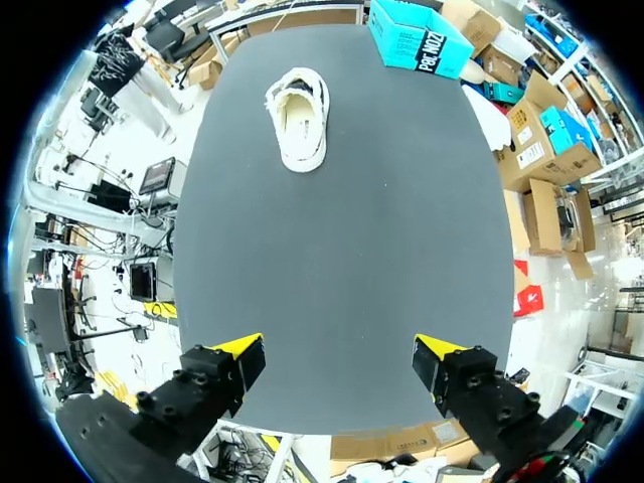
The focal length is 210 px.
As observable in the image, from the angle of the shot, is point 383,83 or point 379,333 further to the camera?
point 383,83

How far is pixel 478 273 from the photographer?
1.068 feet

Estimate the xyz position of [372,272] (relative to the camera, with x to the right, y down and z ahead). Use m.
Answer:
(0.058, 0.024, 0.329)

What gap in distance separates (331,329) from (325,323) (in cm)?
1.4

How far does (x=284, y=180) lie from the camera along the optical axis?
34.6 centimetres

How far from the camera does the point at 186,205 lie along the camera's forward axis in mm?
347

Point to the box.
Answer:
(418,34)

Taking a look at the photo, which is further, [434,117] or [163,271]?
[163,271]

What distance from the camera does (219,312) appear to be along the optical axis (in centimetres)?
32.5

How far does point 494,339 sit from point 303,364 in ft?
1.223

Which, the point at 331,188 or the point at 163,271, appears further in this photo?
the point at 163,271

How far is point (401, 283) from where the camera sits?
32.6cm

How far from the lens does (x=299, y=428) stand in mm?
301

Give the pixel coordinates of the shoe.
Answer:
[299, 120]

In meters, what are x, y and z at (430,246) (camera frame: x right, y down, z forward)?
(0.159, -0.018, 0.331)

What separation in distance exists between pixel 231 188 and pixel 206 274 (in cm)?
16.4

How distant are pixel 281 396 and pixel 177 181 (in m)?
1.185

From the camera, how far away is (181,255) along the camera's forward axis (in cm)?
33.8

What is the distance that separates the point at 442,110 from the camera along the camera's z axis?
360 mm
